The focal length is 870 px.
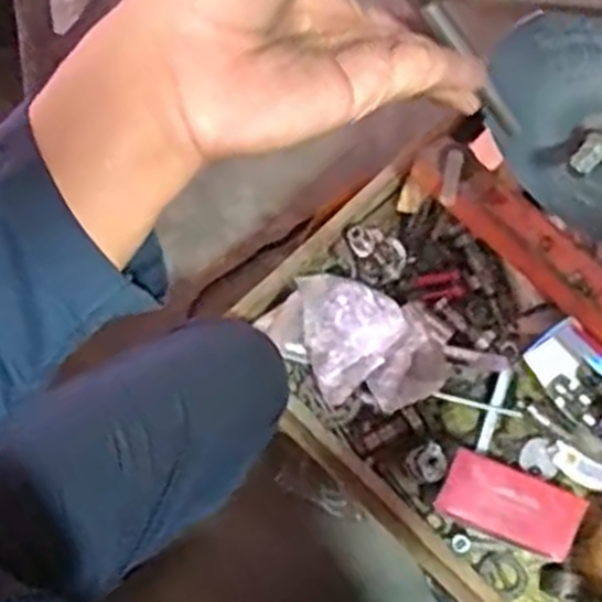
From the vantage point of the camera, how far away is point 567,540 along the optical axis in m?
0.832

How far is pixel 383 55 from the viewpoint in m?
0.354

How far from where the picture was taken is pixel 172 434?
740mm

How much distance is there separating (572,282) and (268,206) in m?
0.594

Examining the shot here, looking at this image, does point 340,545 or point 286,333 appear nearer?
point 286,333

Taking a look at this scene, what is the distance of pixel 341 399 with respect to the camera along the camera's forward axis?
86.5cm

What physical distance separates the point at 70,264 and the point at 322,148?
97.1 cm

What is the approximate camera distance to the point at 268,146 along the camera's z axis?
0.328m

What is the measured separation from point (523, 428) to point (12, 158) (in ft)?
2.366

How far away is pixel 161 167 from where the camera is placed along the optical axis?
325 mm

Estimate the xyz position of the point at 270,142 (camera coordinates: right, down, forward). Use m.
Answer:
(-0.012, -0.057, 0.328)

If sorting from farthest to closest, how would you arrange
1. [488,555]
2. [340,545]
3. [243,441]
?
1. [340,545]
2. [488,555]
3. [243,441]

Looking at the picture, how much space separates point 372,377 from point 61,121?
1.911 ft

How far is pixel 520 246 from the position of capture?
0.859 metres

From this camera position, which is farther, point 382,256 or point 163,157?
point 382,256

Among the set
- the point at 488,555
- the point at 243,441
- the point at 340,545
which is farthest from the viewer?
the point at 340,545

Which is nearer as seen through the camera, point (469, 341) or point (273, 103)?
point (273, 103)

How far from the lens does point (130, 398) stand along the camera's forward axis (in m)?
0.718

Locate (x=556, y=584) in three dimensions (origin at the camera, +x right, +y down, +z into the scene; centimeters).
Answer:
(24.5, 27.7, 86.1)

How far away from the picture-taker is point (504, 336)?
977 mm

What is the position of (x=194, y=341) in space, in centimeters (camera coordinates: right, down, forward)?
(-9.4, 3.6, 75.4)

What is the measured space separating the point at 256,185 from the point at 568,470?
2.042 feet

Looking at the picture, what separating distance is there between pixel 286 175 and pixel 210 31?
993mm
